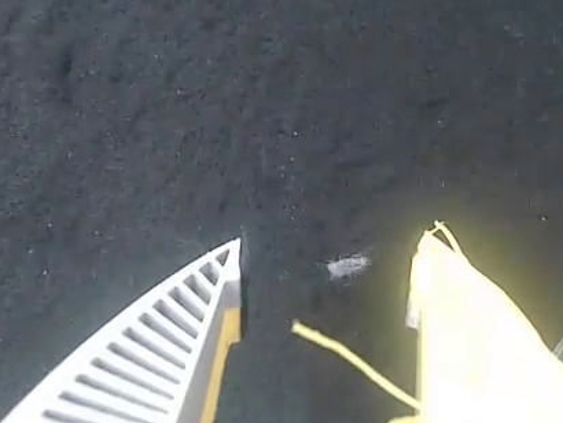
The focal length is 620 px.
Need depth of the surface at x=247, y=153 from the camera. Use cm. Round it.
21

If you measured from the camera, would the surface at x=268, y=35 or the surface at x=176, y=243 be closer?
surface at x=176, y=243

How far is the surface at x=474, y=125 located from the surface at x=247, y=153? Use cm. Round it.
8

